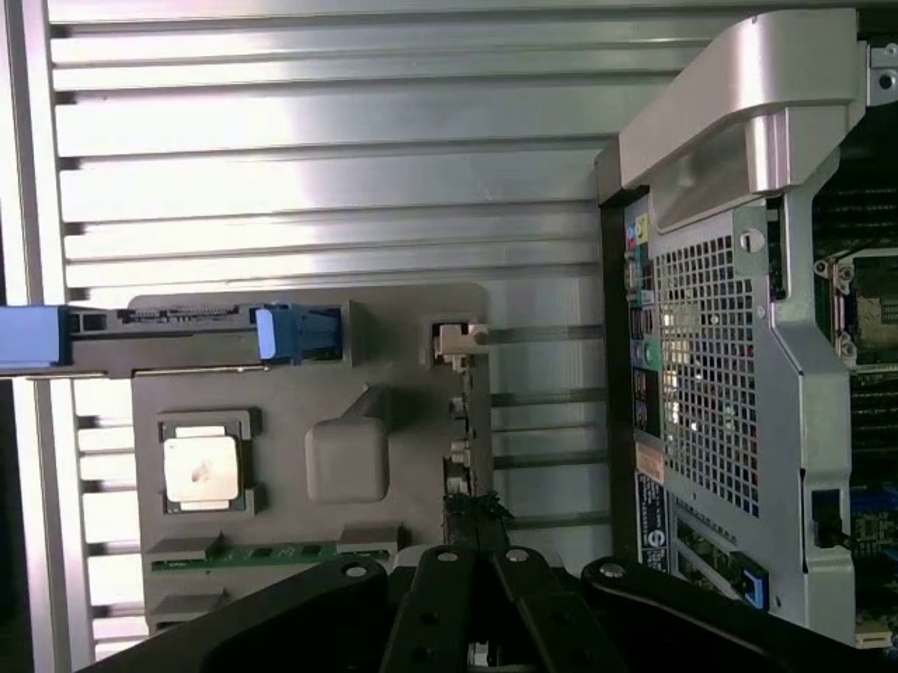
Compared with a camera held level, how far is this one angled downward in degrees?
88
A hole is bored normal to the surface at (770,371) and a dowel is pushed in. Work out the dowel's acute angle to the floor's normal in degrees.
90
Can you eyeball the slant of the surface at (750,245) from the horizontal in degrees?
2
